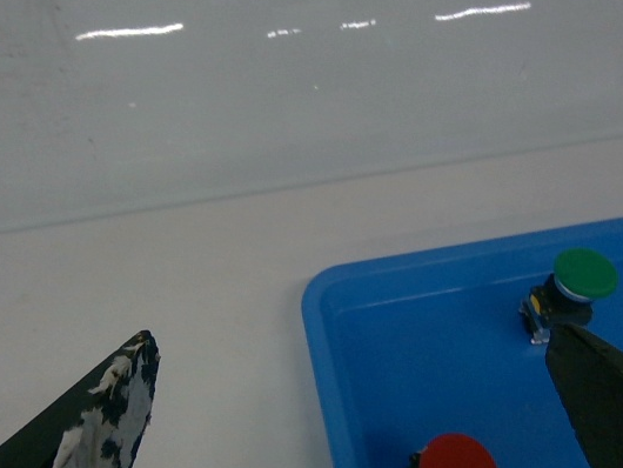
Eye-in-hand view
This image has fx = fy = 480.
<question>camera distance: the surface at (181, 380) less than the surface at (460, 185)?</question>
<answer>yes</answer>
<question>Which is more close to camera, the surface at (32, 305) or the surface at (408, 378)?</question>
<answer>the surface at (408, 378)</answer>
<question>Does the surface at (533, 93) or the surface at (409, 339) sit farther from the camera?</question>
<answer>the surface at (533, 93)</answer>
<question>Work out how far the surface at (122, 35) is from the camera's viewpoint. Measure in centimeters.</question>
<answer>roughly 39.1 cm</answer>
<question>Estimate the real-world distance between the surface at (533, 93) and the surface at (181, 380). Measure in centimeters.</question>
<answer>roughly 43.4 cm</answer>
